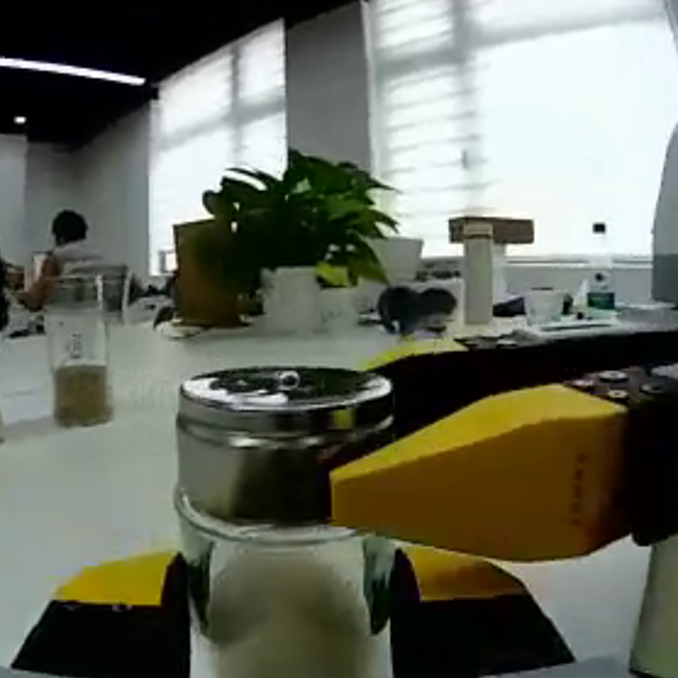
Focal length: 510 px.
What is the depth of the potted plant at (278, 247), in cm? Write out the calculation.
Real size ≈ 33.2 cm
Opposite edges: (221, 264), (385, 217)
Size in pixels = sqrt((385 - 221)^2 + (264 - 217)^2) = 171 px
Distance from the camera = focal length * real size / size in pixels = 510 * 33.2 / 171 = 99.0 cm
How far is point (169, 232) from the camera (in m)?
4.107
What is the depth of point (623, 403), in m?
0.069
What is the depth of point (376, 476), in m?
0.072
